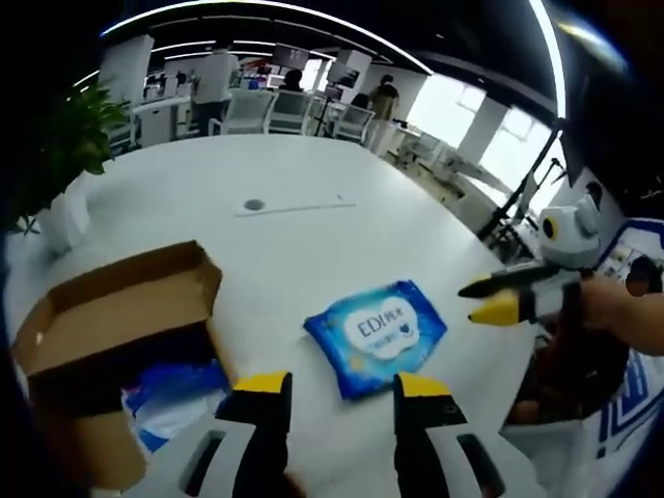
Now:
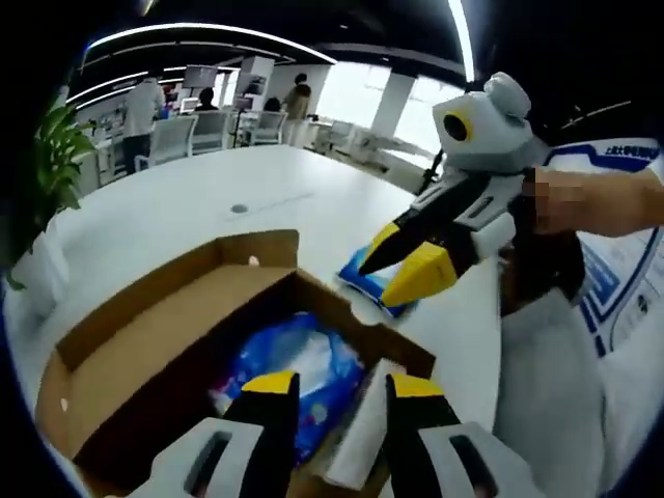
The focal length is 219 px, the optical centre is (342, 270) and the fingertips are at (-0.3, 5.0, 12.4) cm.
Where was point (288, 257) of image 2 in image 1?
[210, 301]
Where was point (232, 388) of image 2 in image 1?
[136, 399]
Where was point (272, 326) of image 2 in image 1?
[179, 363]
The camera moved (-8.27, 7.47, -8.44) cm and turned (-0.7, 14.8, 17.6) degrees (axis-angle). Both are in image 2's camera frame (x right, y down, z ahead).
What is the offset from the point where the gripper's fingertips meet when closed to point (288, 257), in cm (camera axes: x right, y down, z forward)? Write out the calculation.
Match in image 1: (210, 301)
Lens distortion: too large to triangulate
Depth ≈ 21.3 cm
Right of the camera ≈ -5.4 cm
Down from the camera ≈ -1.2 cm
Offset = (right, down, depth) - fingertips = (-5.4, -1.2, 21.3) - (-0.3, 5.0, 12.4) = (-5.1, -6.2, 8.9) cm
Between the fingers? no
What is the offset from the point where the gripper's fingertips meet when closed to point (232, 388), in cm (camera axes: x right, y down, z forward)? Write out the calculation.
Match in image 1: (136, 399)
Lens distortion: too large to triangulate
Depth ≈ 14.2 cm
Right of the camera ≈ -8.9 cm
Down from the camera ≈ 9.5 cm
Offset = (right, down, depth) - fingertips = (-8.9, 9.5, 14.2) - (-0.3, 5.0, 12.4) = (-8.6, 4.5, 1.8) cm
Between the fingers? no
